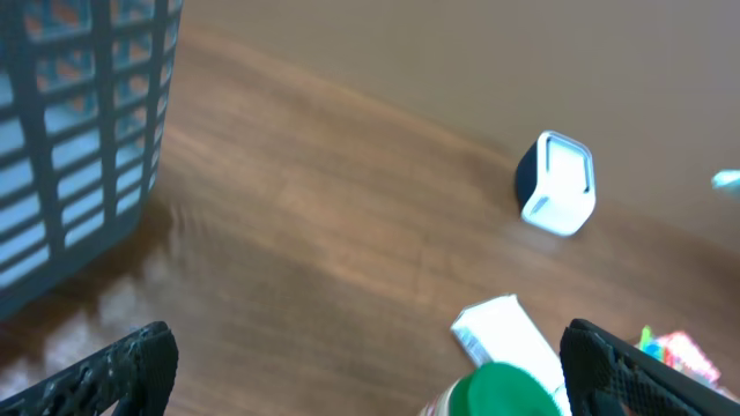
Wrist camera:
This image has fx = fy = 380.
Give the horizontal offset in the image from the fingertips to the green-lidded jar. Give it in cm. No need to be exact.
right by 8 cm
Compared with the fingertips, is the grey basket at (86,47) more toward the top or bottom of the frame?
top
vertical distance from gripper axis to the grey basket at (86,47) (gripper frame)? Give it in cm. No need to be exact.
up by 6 cm
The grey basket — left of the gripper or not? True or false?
true
